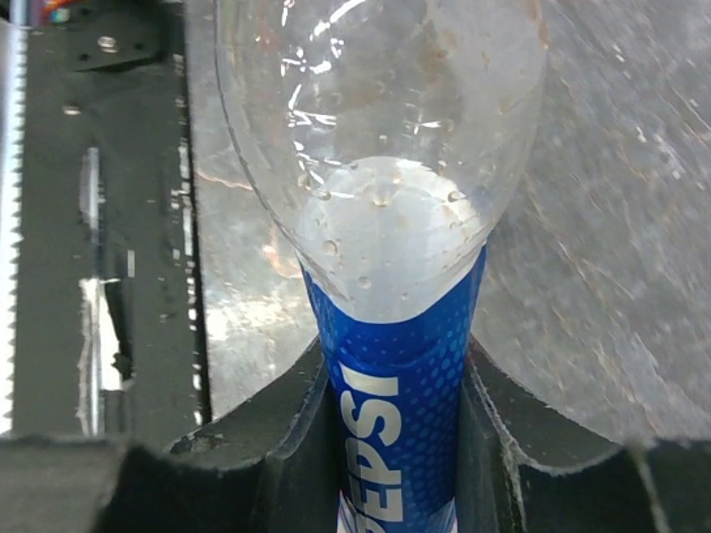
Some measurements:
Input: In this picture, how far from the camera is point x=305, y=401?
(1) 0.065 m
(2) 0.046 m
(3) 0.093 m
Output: 3
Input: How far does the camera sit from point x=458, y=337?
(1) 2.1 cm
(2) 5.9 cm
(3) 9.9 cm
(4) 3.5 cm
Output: 3
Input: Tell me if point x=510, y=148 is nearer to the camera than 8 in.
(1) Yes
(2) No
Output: 1
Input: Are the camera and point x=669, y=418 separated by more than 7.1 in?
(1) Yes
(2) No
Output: 1
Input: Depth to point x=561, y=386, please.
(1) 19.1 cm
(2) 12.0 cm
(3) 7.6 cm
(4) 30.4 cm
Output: 4
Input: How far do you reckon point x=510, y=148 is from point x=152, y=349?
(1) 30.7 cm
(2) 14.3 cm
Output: 1
